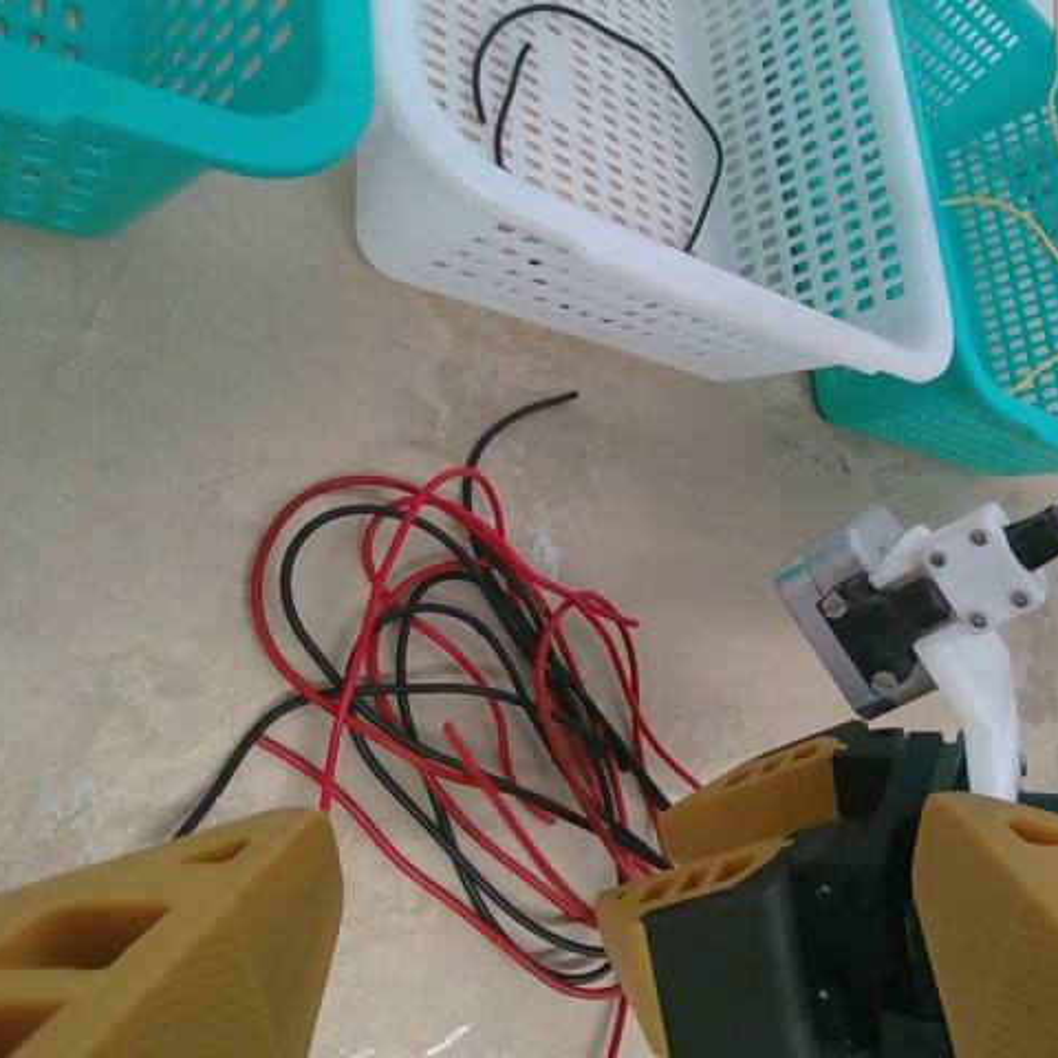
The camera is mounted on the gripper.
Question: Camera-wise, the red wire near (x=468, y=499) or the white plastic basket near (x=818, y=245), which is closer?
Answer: The red wire

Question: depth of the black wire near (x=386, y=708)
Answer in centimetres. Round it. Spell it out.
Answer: Twenty-seven centimetres

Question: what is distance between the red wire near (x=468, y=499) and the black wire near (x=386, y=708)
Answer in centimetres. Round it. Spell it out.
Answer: Eight centimetres

